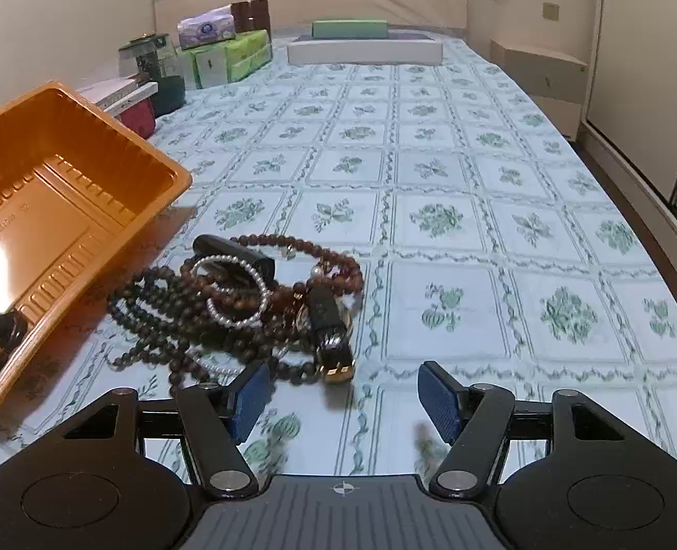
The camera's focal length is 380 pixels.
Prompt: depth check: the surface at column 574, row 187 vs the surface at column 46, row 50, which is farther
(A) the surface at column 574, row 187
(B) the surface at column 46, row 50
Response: B

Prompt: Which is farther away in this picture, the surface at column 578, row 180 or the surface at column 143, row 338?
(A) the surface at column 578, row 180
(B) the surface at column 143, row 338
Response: A

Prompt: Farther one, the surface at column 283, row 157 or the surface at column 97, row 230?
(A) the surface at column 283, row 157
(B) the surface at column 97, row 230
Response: A

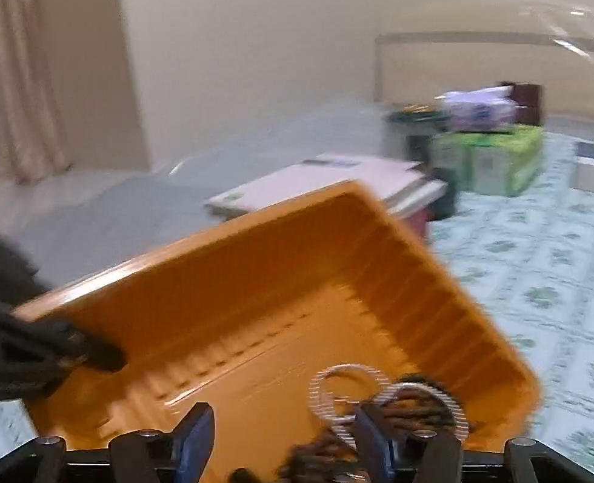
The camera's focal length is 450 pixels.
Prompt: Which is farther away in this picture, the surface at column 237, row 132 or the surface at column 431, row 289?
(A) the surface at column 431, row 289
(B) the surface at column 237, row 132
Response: B

